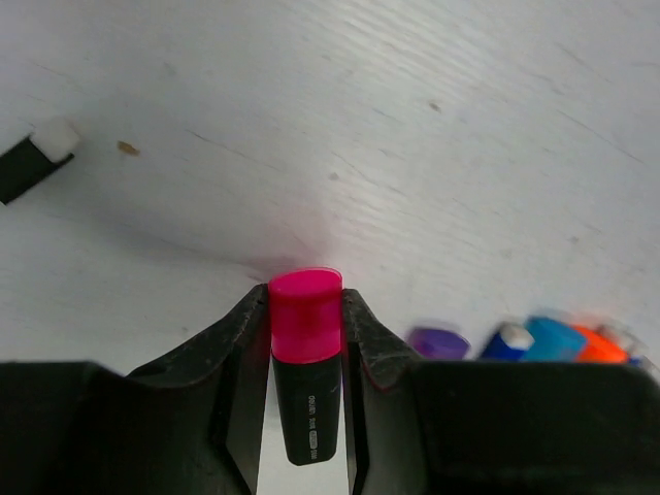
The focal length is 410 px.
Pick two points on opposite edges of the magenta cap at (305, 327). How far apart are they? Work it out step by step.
True size: about 3.5 cm
Opposite edges: (305, 269), (305, 363)
Size in the image = 363 - 269 = 94 px
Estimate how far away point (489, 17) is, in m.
0.13
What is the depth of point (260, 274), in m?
0.17
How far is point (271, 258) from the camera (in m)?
0.16
